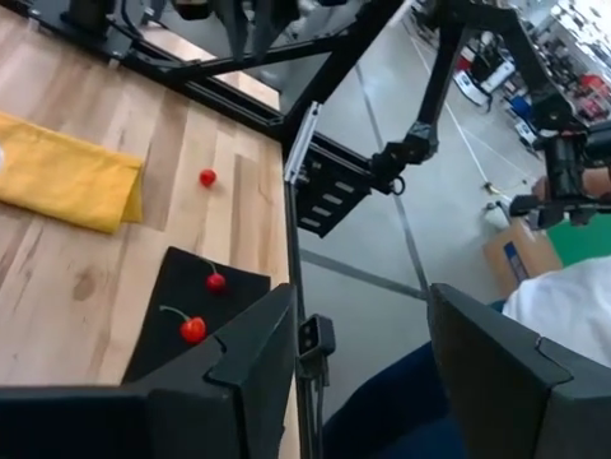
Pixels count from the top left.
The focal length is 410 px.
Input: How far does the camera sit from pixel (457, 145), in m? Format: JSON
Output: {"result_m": 4.683}
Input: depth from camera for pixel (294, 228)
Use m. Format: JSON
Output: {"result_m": 0.683}
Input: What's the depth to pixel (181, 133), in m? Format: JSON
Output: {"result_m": 0.666}
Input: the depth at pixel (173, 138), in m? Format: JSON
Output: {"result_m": 0.650}
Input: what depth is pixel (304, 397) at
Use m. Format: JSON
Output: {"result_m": 0.500}
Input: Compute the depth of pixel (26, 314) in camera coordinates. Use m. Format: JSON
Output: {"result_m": 0.390}
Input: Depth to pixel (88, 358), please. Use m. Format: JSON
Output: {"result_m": 0.397}
